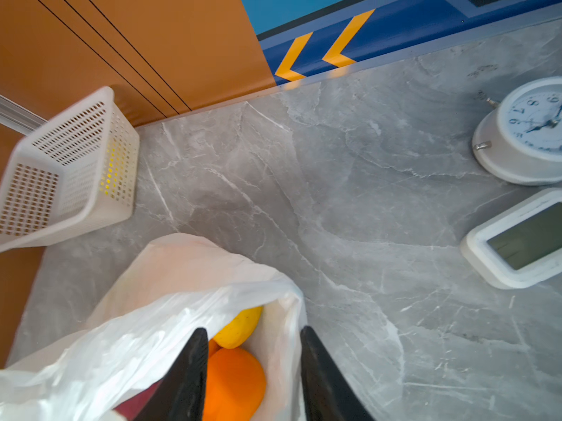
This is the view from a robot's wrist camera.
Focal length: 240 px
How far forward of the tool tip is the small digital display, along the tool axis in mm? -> 105 mm
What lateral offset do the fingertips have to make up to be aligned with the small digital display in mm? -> Right: 241 mm
